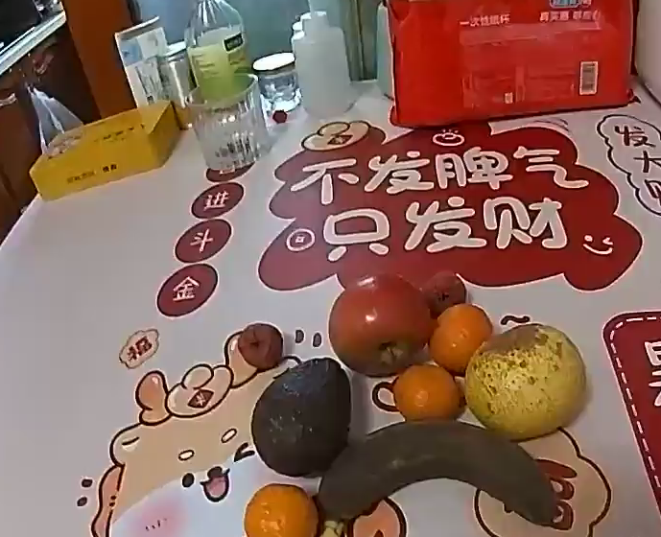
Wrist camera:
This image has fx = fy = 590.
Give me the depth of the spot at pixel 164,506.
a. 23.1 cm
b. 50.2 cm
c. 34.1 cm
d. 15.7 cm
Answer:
c
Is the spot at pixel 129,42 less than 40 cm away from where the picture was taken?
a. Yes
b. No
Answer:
b
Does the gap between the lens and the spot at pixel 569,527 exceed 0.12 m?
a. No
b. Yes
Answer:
b
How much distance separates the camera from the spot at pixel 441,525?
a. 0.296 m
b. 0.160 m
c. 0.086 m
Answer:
a
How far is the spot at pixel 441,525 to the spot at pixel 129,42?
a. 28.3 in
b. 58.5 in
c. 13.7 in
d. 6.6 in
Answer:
a
